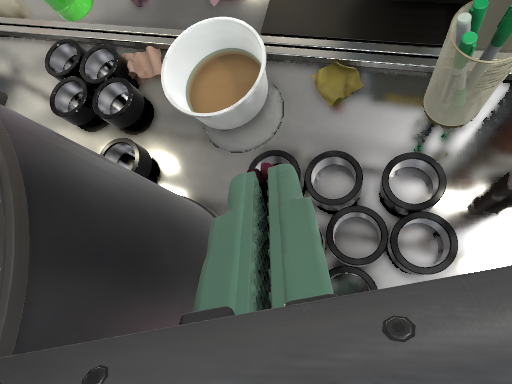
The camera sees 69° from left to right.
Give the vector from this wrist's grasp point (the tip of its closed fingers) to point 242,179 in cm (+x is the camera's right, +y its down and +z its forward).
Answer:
(-1.0, -0.4, -1.0)

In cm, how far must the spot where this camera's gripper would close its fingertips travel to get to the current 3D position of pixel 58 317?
11.3

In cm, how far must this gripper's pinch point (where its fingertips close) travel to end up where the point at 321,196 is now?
29.6

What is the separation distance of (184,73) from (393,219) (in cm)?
34.6

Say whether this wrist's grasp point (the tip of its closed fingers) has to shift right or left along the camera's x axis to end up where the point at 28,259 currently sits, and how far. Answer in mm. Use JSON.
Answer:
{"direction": "left", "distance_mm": 99}

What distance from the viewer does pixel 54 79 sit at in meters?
0.634

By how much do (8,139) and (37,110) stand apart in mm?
533

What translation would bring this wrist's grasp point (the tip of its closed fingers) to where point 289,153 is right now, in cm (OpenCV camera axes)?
(4.0, -5.1, 34.5)

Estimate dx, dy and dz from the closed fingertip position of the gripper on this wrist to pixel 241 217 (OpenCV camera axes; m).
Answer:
(-0.009, 0.009, -0.034)

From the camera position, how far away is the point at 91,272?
19.4cm

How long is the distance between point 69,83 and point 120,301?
488 millimetres

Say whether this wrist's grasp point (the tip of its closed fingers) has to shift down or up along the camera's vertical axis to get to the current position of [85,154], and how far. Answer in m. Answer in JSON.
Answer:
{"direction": "up", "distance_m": 0.024}

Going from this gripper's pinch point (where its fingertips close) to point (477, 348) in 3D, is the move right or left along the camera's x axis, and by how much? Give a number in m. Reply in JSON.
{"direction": "right", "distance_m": 0.025}

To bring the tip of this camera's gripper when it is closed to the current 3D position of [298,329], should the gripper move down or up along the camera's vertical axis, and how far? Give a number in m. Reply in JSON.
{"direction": "down", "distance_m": 0.023}

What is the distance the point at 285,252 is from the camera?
9.8 cm

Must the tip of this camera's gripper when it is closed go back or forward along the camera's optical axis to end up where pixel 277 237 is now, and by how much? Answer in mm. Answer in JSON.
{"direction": "back", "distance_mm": 47}

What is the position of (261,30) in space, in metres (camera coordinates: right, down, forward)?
(0.008, -0.236, 0.543)

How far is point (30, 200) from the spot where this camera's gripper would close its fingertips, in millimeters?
107

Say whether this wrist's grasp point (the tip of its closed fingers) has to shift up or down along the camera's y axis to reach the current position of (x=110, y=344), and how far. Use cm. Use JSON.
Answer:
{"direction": "down", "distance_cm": 2.9}

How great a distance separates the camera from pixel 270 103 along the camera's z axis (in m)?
0.522
